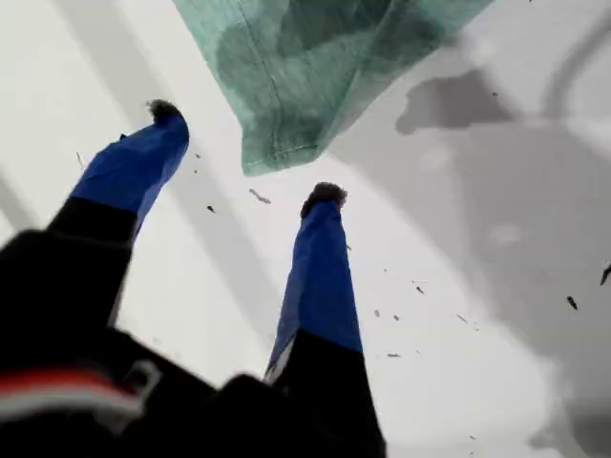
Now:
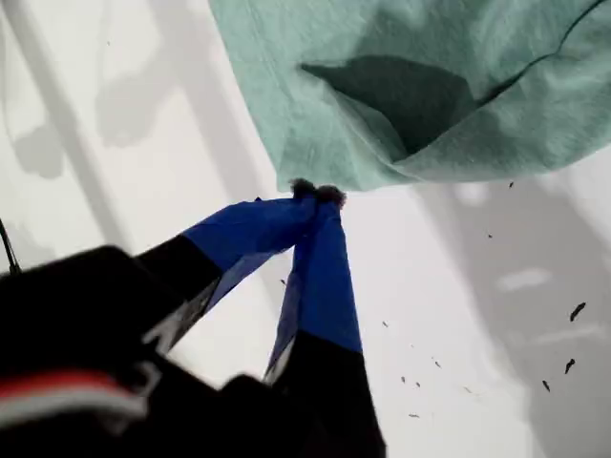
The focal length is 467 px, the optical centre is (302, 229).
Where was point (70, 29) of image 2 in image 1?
out of view
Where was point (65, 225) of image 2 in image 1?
out of view
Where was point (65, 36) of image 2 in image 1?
out of view
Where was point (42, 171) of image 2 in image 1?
out of view
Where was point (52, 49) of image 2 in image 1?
out of view
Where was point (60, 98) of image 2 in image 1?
out of view
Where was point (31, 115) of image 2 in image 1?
out of view
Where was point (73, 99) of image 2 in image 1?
out of view
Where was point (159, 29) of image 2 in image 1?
out of view
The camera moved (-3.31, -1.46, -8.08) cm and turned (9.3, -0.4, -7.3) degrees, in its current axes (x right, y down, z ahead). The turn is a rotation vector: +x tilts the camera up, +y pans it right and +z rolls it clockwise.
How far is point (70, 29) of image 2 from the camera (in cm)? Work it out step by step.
In image 1: out of view, so can't triangulate
Depth by eye: about 33.6 cm
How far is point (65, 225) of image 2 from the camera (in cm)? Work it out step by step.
In image 1: out of view, so can't triangulate
Depth by eye: about 43.5 cm
